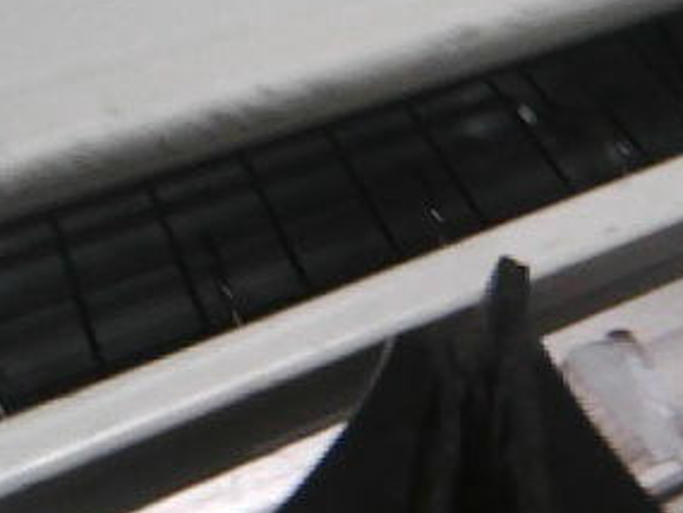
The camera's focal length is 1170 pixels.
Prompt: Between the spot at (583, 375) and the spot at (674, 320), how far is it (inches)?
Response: approx 0.7 in

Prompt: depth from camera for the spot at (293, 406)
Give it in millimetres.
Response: The spot at (293, 406) sits about 164 mm away.

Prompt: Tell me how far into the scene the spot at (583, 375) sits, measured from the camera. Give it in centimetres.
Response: I'd estimate 17.1 cm.

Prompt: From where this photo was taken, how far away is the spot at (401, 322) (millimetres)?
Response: I'd estimate 161 mm.

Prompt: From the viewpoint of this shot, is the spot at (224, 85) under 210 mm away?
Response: yes

